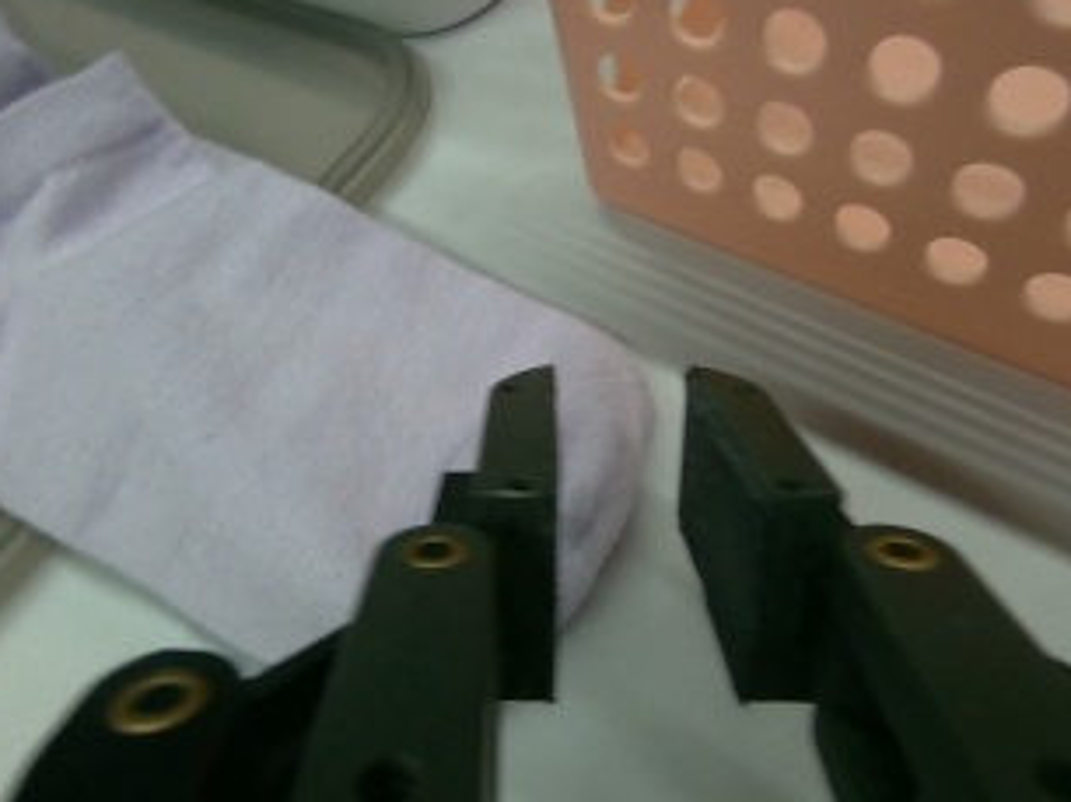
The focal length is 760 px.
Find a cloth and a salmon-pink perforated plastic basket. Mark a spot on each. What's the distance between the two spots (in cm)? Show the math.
Cloth: pixel (162, 348), depth ≈ 13.0 cm
Salmon-pink perforated plastic basket: pixel (981, 141), depth ≈ 9.8 cm
Difference across the image ≈ 12.6 cm
Depth difference = 13.0 − 9.8 = 3.2 cm
Total distance = √(difference across the image² + depth difference²) = √(12.6² + 3.2²) = 13.0 cm
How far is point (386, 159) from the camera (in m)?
0.18
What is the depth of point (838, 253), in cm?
13.2
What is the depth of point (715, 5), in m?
0.10
